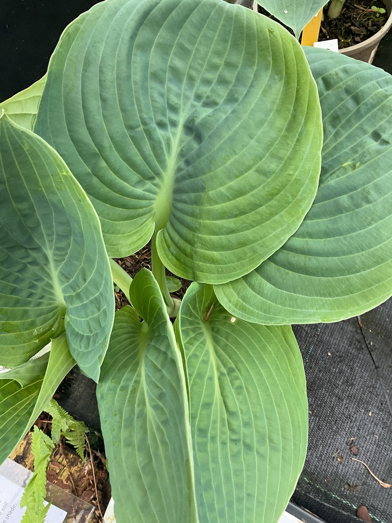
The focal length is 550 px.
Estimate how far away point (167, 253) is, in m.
0.526
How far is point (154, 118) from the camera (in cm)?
48.4
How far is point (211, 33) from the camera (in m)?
0.464
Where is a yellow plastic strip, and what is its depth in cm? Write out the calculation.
Position in the image: (311, 30)
Edge pixels: (305, 45), (321, 9)
Size in pixels = sqrt((321 - 305)^2 + (45 - 9)^2) = 39 px
Actual size: about 4.8 cm
Distance from the camera = focal length * actual size / size in pixels = 550 * 4.8 / 39 = 67.7 cm
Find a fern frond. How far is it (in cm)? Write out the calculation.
Position in the image: (67, 428)
Edge pixels: (48, 403), (84, 458)
Size in pixels = sqrt((84 - 48)^2 + (458 - 403)^2) = 66 px
Actual size: about 7.8 cm
Distance from the camera = focal length * actual size / size in pixels = 550 * 7.8 / 66 = 65.0 cm
